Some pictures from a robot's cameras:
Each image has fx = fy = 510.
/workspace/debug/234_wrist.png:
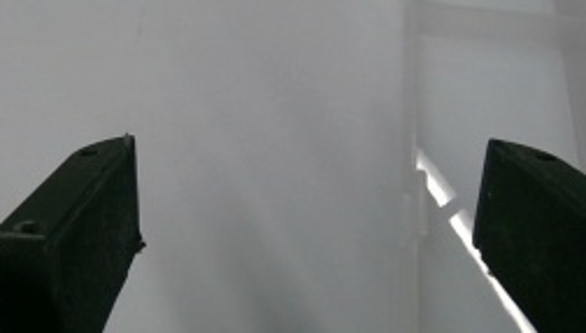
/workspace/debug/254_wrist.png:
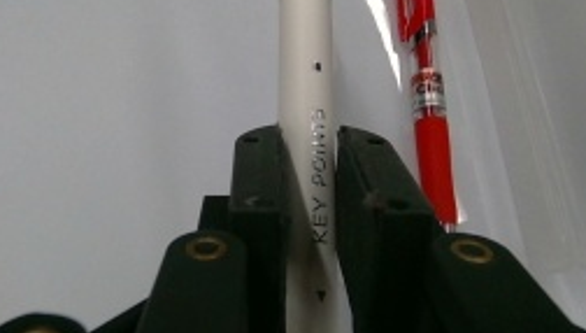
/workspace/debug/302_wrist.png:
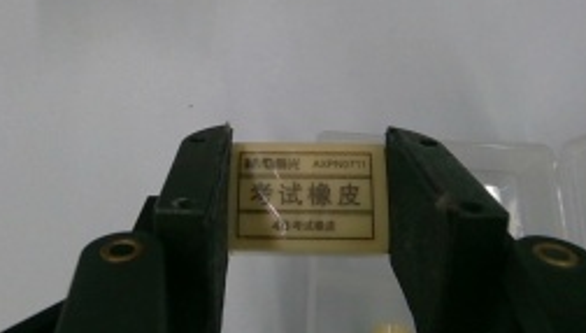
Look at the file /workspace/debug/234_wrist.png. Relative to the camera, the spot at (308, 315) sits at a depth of 0.17m.
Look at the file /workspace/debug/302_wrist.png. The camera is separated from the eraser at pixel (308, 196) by 0.09m.
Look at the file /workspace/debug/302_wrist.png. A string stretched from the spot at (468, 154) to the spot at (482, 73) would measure 0.03m.
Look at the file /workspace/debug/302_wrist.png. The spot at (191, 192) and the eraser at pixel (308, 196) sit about 0.02m from each other.
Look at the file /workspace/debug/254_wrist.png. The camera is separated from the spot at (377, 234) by 0.07m.
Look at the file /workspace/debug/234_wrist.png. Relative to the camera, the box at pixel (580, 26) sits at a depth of 0.23m.
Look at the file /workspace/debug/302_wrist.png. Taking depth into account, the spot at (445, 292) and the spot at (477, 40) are 0.15m apart.
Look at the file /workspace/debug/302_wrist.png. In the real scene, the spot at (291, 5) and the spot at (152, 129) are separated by 0.07m, point to point.
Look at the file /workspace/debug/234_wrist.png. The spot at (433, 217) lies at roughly 0.19m from the camera.
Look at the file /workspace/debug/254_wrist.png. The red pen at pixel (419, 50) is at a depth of 0.20m.
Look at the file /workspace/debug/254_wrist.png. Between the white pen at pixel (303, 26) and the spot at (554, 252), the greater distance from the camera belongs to the spot at (554, 252).
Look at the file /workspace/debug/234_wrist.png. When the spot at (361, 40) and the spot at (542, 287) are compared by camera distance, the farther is the spot at (361, 40).
